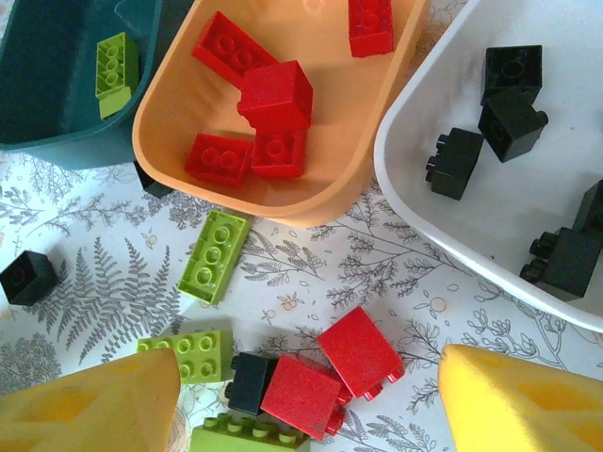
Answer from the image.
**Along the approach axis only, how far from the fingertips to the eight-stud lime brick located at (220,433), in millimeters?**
Something like 69mm.

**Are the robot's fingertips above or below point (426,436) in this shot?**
In the shot, the robot's fingertips are above point (426,436).

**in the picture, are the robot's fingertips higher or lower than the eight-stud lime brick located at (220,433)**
The robot's fingertips are higher in the picture.

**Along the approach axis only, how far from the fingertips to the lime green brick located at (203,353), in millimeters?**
Something like 110mm.

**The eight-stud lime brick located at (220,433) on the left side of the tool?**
yep

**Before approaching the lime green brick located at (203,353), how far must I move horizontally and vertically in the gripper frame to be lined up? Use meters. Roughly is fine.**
Move the gripper 0.06m left and 0.10m down.

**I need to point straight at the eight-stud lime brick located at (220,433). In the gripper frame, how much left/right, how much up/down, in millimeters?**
It's 48mm left and 123mm down.

